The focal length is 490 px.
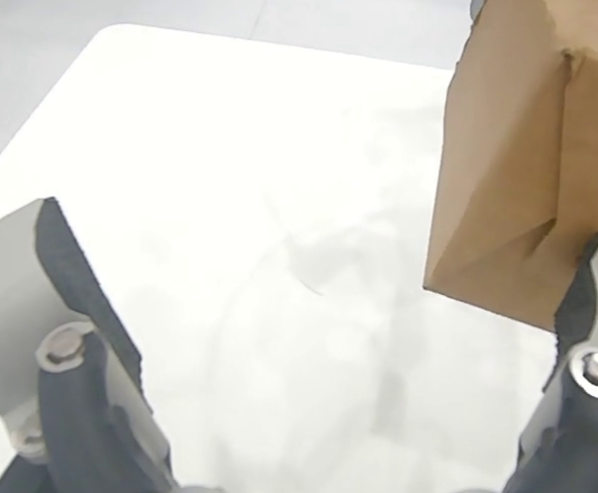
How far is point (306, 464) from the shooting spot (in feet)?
0.980

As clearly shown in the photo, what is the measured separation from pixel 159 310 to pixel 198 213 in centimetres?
9.5

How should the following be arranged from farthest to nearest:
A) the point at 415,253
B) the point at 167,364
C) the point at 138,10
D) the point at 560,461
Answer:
the point at 138,10 → the point at 415,253 → the point at 167,364 → the point at 560,461

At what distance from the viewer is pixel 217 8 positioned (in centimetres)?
184.2

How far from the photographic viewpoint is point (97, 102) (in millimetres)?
499

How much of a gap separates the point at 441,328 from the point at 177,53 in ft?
1.416

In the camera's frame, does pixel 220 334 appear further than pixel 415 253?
No

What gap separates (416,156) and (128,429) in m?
0.440

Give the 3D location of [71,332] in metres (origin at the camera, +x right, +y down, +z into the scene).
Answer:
(-0.036, 0.014, 0.081)

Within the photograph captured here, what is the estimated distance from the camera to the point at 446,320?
36.4 centimetres

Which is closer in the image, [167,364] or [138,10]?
[167,364]

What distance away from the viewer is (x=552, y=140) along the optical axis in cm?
9.8

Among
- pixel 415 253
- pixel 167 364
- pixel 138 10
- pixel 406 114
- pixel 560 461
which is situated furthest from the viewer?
pixel 138 10

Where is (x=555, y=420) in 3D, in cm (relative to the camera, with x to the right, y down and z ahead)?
(4.1, 2.8, 7.6)

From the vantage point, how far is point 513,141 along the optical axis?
10.3 cm

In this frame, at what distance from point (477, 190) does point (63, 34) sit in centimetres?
192.9

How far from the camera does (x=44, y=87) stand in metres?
1.492

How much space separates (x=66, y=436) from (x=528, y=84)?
4.11 inches

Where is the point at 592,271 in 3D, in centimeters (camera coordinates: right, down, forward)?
(6.4, 0.6, 10.1)

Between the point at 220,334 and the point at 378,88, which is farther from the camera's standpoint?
the point at 378,88

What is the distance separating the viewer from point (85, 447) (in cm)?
6.9

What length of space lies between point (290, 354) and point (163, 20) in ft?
5.777

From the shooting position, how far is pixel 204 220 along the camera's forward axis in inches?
16.21
